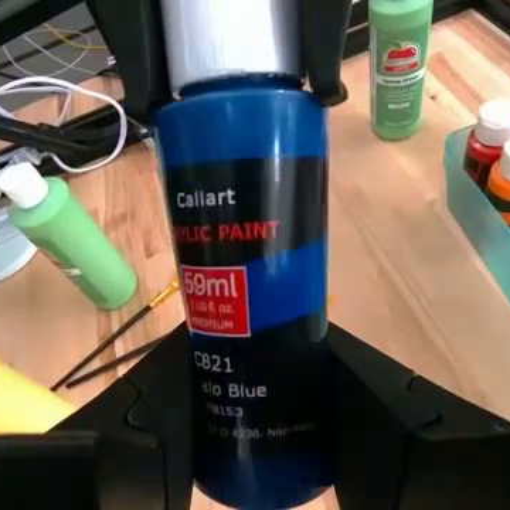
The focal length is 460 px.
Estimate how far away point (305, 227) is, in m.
0.086
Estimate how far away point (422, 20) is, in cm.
36.4
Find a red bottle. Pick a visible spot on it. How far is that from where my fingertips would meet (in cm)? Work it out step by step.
Where the fingertips would meet: at (261, 333), depth ≈ 10.9 cm
Red bottle: at (500, 112), depth ≈ 31.9 cm
Forward = object depth - fingertip depth = 31.9 - 10.9 = 21.0 cm
Right of the fingertips ≈ 18.9 cm
Down from the fingertips ≈ -11.8 cm
Distance = sqrt(forward^2 + right^2 + down^2) = sqrt(21.0^2 + 18.9^2 + (-11.8)^2) = 30.6 cm
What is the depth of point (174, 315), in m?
0.420
